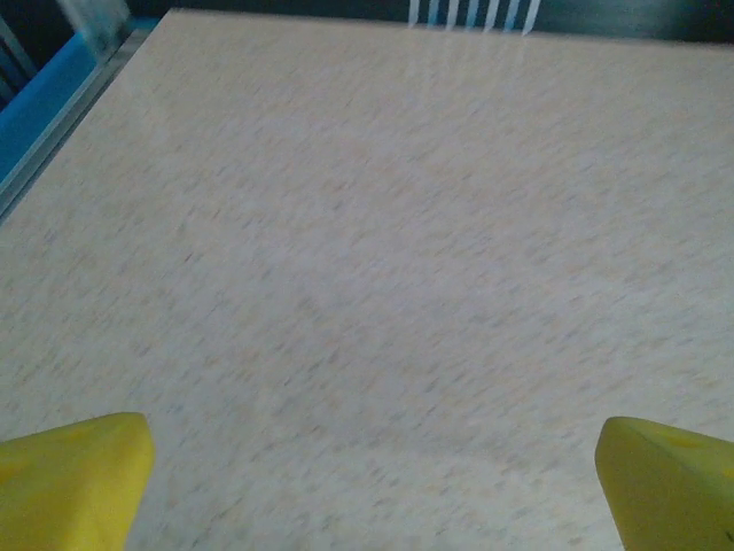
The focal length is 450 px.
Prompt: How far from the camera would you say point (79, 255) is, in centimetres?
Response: The camera is 28.4 cm from point (79, 255).

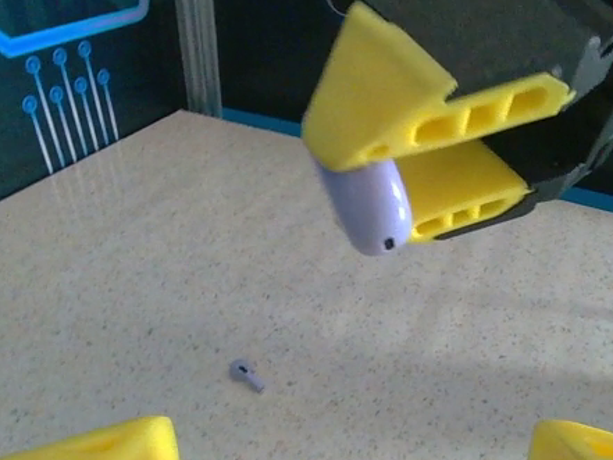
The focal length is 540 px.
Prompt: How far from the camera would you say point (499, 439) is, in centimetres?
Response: The camera is 35.8 cm from point (499, 439).

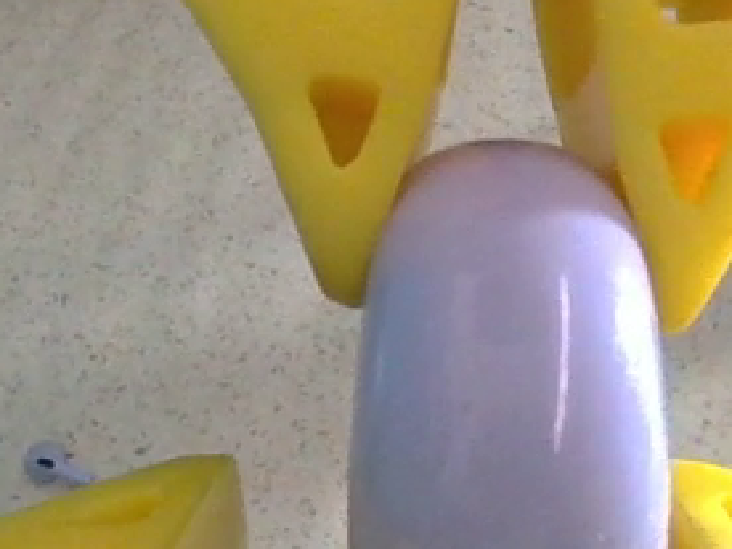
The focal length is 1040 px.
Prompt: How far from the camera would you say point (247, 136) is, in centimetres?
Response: The camera is 55.1 cm from point (247, 136).

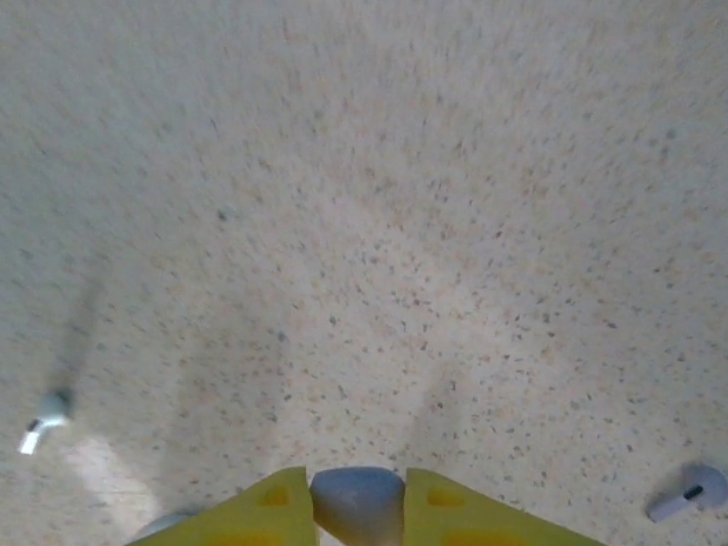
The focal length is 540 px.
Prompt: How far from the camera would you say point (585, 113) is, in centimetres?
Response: The camera is 26.7 cm from point (585, 113).

